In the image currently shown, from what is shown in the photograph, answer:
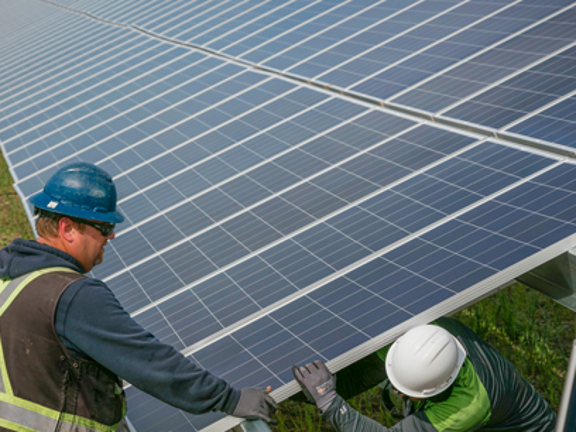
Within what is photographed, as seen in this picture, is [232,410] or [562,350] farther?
[562,350]

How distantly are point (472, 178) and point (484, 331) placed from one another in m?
3.62

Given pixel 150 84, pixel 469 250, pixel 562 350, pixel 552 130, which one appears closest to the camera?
pixel 469 250

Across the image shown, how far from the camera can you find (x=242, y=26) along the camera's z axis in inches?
491

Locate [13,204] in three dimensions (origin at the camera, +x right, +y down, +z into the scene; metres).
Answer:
(-5.40, -0.24, 14.41)

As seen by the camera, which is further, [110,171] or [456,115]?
[110,171]

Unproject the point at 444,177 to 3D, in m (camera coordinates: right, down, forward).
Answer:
(1.19, -0.30, 5.63)

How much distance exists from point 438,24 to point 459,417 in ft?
19.7

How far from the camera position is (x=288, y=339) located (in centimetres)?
441

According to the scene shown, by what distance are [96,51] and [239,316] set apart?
11087mm

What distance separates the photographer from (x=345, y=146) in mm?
6788

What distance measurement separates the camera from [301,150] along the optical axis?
700 centimetres

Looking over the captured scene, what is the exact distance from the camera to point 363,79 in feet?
27.3

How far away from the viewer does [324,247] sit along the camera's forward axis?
5.26 metres

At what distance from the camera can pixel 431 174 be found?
18.8ft

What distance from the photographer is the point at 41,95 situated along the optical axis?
12.7 metres

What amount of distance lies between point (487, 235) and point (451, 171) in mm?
1080

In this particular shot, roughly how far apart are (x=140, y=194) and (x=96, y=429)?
3.96 meters

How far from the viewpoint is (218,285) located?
5.27 m

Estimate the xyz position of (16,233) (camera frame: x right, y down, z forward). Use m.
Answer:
(-4.72, 0.31, 12.73)

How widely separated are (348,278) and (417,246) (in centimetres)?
52

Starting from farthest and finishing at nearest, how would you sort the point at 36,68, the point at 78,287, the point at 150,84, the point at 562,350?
the point at 36,68, the point at 150,84, the point at 562,350, the point at 78,287

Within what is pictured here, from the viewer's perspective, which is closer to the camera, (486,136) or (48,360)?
(48,360)
